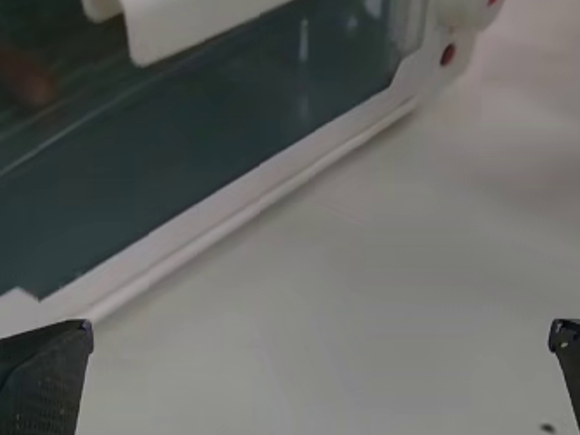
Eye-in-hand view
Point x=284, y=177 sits 33.5cm from the camera.
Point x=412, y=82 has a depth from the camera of 36.9cm.
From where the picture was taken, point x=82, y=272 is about 27.9cm away.
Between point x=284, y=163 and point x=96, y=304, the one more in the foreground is point x=96, y=304.
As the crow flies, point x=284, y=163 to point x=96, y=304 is 11.0cm.
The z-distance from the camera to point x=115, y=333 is 28.9cm.
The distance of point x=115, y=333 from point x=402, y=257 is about 13.5cm.
